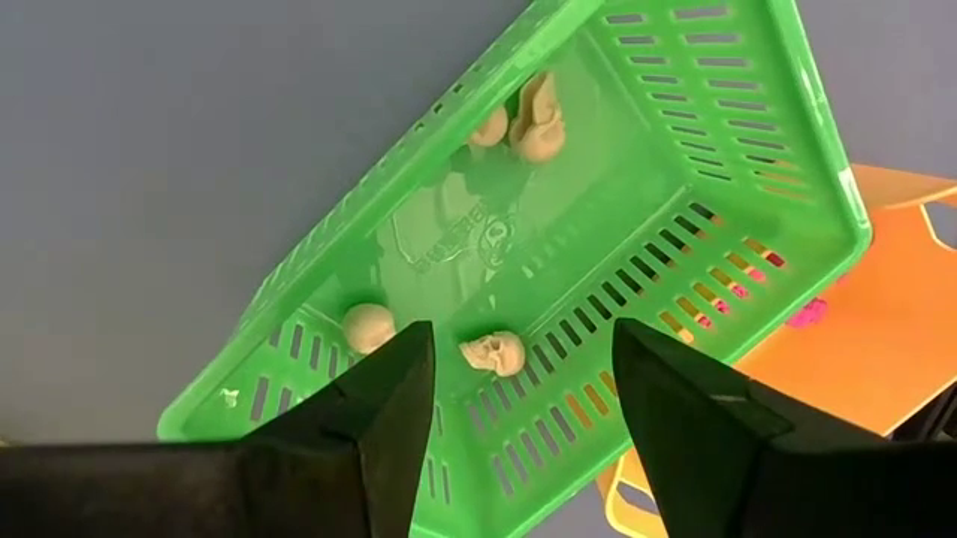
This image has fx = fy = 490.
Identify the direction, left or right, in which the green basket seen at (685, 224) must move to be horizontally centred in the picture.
left
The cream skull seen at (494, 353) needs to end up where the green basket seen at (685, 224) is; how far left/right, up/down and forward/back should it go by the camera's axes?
right: 2.7 inches, then up: 1.8 inches, then forward: 0.0 inches
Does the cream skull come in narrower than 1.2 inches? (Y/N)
Y
